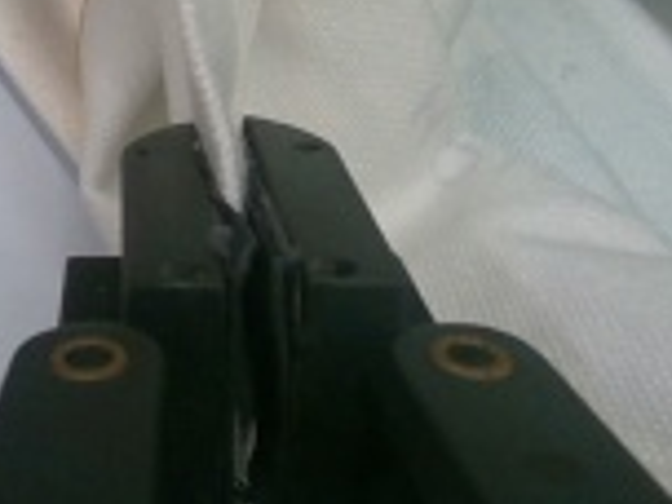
<question>Depth reading at the point at (630, 95)? No need to be exact.</question>
<answer>157 millimetres</answer>
<question>As seen in the photo, which lies farther from the camera: the point at (143, 50) or the point at (307, 470)?</question>
<answer>the point at (143, 50)</answer>
<question>From where the camera is, is the point at (64, 210) the more distant one compared to the point at (378, 192)?</question>
<answer>yes</answer>
<question>does the camera sit more than 400 millimetres from the point at (581, 50)</question>
<answer>no</answer>
<question>Between the point at (148, 2) and the point at (581, 50), what's the distance? No need to be exact.</question>
<answer>73 millimetres</answer>
